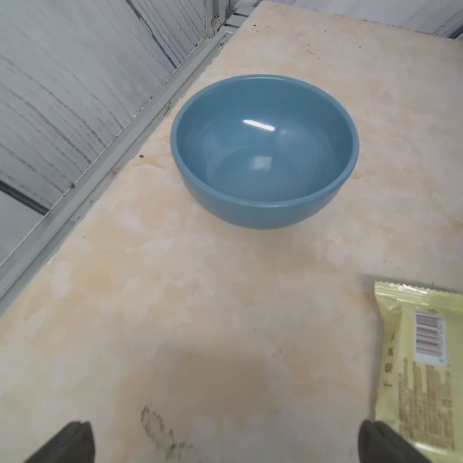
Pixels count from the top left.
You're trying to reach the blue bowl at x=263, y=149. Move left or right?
right

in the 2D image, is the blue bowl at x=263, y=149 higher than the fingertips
yes

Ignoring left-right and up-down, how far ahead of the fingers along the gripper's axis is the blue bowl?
around 6.9 inches

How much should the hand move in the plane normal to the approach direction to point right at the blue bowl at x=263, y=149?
right 1.5 inches, up 2.4 inches

